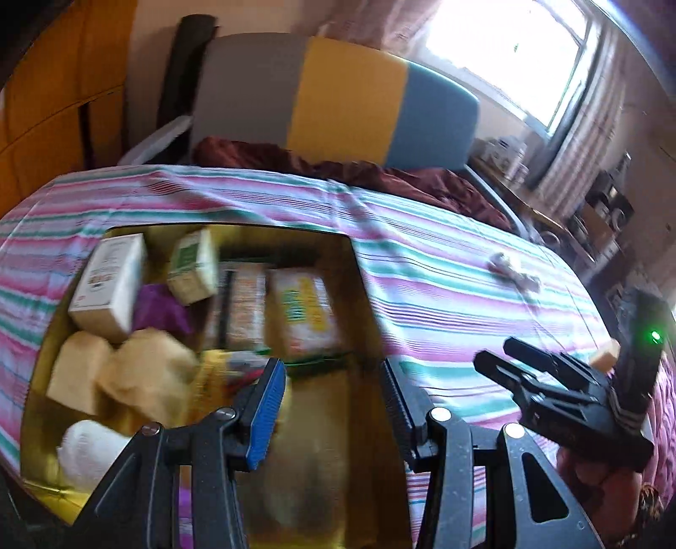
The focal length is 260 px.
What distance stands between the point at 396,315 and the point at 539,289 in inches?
13.62

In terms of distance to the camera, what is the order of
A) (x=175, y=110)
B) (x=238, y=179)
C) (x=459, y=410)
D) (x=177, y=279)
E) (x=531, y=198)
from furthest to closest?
(x=531, y=198), (x=175, y=110), (x=238, y=179), (x=459, y=410), (x=177, y=279)

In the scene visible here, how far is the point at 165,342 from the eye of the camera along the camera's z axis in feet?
0.53

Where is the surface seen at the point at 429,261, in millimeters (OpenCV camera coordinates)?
(142, -49, 357)

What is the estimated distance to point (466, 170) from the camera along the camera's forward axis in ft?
3.02

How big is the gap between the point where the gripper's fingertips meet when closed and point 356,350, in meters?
0.09

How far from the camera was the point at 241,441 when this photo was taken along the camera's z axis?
0.07 meters

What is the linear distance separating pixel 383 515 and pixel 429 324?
0.20 metres

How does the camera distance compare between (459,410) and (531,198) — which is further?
(531,198)

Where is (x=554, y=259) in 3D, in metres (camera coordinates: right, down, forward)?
(0.708, -0.114, 0.597)

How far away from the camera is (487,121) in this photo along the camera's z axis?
1.01m

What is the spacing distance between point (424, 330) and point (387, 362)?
0.562 feet

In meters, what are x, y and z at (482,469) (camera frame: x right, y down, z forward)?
(0.141, 0.163, 0.172)

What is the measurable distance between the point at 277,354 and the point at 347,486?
0.12 meters

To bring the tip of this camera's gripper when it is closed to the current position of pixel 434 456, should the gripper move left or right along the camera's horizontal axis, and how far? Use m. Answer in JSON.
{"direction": "right", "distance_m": 0.031}

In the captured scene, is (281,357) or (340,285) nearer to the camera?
(281,357)

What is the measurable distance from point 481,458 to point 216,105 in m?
1.04

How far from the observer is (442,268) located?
0.36 metres

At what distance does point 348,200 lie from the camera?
0.40 metres

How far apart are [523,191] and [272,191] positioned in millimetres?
1523

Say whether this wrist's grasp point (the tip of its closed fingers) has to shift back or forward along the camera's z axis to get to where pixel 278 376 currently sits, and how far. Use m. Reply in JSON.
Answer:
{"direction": "back", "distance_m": 0.022}

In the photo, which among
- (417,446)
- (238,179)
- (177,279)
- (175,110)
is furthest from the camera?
(175,110)

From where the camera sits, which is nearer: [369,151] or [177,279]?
[177,279]

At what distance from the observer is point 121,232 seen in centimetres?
20.0

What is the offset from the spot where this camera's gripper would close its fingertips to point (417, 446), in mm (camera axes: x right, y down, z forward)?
(26, 11, -64)

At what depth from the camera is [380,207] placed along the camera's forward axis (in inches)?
16.61

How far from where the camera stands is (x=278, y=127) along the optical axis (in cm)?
75.9
